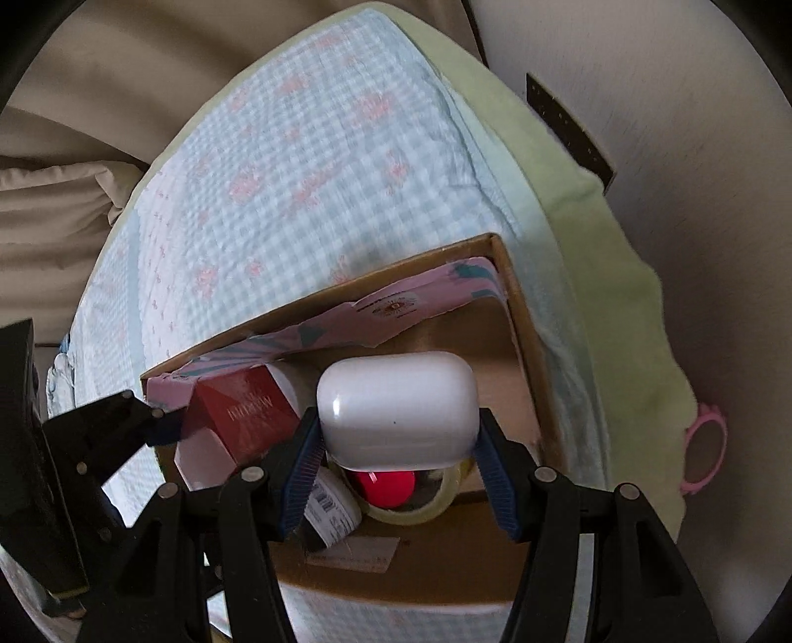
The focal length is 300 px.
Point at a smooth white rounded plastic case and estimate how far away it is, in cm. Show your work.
Position in the image: (389, 411)
Edges: (320, 419), (478, 406)
Apparent size = √((478 - 320)² + (419 - 406)²) = 159 px
Real size ≈ 5.4 cm
Depth = focal length · real size / apparent size = 300 · 5.4 / 159 = 10.2 cm
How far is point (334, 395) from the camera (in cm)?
9.9
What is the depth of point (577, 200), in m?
0.19
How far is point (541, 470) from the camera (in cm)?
7.4
